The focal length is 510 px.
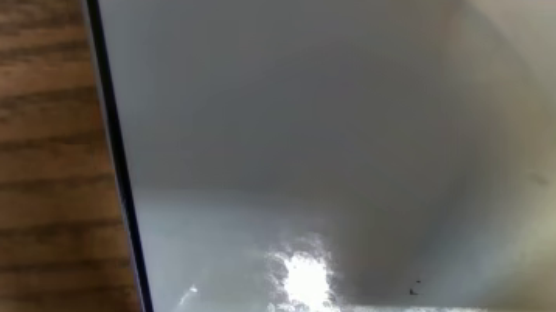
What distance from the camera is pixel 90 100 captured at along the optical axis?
78 mm

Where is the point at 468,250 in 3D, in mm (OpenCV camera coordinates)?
(28, 14, 72)

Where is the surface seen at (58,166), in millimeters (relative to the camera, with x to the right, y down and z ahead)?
(-34, 2, 83)

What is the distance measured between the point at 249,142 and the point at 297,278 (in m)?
0.023

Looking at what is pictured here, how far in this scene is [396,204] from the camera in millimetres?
71

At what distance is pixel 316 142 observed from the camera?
69mm

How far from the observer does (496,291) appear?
0.074 m

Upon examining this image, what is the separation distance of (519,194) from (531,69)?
0.018 metres

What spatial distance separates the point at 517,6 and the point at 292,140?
0.033m

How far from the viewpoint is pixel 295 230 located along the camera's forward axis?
0.074 m

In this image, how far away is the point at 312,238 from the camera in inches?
2.93

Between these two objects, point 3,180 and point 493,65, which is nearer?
point 493,65

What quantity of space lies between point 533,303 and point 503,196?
20mm

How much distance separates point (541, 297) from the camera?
0.073 meters

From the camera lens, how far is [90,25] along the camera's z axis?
72 mm

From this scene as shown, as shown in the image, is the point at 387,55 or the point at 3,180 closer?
the point at 387,55

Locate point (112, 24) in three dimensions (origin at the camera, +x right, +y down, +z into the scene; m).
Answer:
(-0.020, -0.016, 0.068)

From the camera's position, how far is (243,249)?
77 millimetres

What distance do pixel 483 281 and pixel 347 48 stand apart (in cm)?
4.1

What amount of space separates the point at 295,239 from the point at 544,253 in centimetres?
3.8
